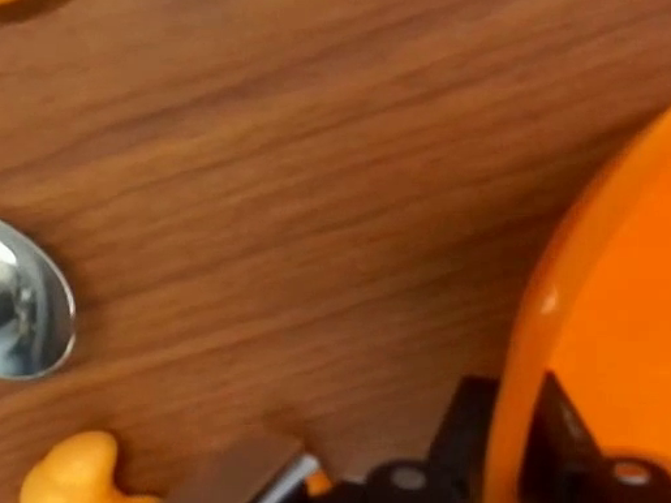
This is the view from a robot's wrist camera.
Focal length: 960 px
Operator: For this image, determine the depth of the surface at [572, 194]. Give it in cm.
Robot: Roughly 19.4 cm from the viewpoint.
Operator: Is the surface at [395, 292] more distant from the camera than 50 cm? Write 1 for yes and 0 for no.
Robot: 0
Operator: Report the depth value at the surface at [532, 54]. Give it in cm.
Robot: Close to 18.8 cm.
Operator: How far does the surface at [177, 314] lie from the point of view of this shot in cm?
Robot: It's 20.0 cm away.
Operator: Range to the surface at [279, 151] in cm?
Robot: Maybe 19.2 cm.
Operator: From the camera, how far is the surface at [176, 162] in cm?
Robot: About 19.2 cm.
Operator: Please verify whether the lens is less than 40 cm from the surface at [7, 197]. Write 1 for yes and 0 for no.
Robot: 1
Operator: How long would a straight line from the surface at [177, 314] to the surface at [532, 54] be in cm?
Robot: I get 8.8 cm.
